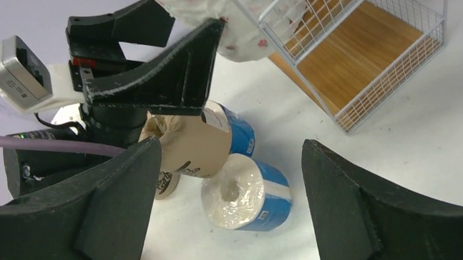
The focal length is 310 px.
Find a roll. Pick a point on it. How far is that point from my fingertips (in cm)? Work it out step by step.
Where the fingertips would meet: pixel (230, 143), depth ≈ 14.9 cm
Roll: pixel (246, 198), depth ≈ 43.6 cm
Forward = object depth - fingertip depth = 43.6 - 14.9 = 28.7 cm
Right of the fingertips ≈ 1.7 cm
Down from the fingertips ≈ 11.2 cm
Total distance = √(forward² + right² + down²) = √(28.7² + 1.7² + 11.2²) = 30.9 cm
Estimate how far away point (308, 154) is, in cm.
13.5
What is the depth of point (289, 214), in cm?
50.2
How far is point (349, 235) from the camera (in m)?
0.09
